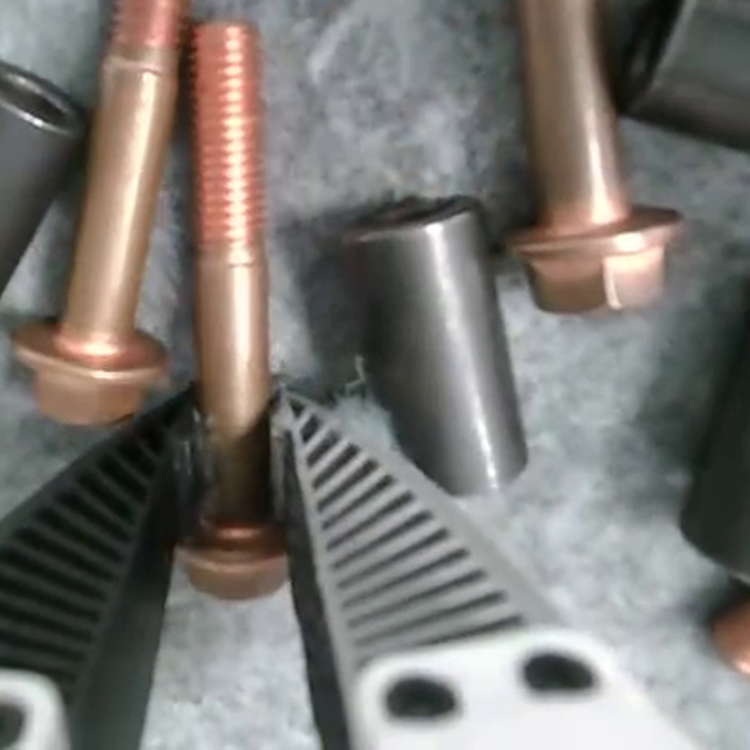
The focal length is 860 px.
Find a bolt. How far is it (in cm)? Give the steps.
Pixel: (228, 159)
Edges: (207, 21), (236, 597)
Span in pixels = √((236 - 207)² + (597 - 21)²) = 577 px
Physical span ≈ 7.1 cm
Distance from the camera = focal length × physical span / span in pixels = 860 × 7.1 / 577 = 10.6 cm
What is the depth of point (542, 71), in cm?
9.4
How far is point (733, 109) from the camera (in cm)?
8.8
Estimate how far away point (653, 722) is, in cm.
6.7
